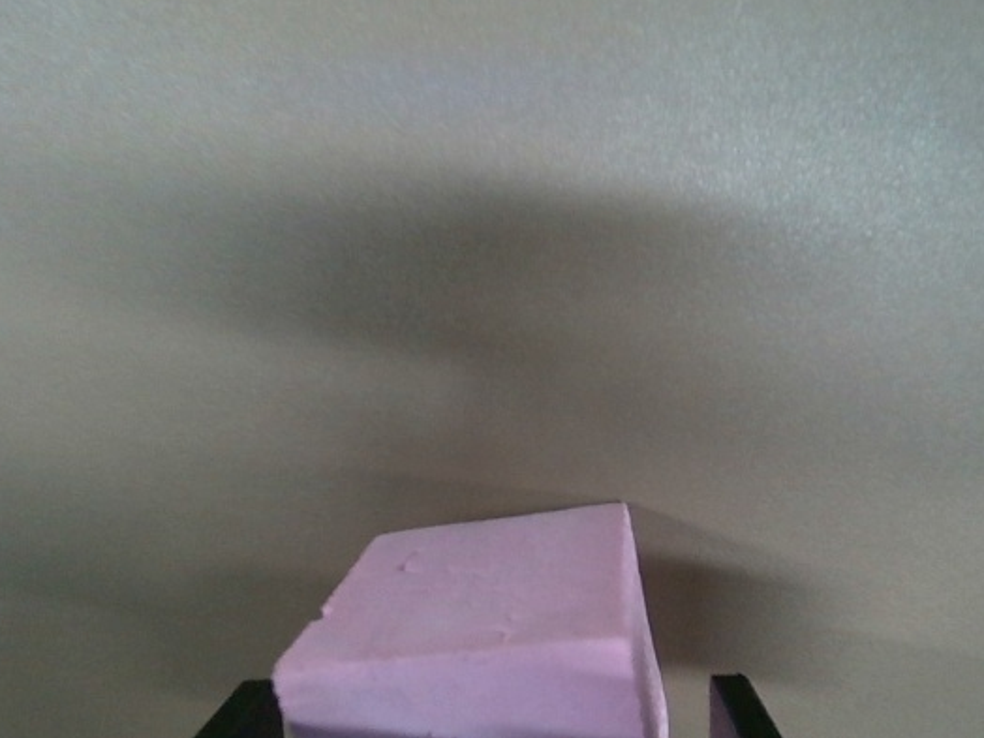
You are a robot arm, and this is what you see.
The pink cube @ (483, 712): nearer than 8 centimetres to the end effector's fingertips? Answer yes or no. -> yes
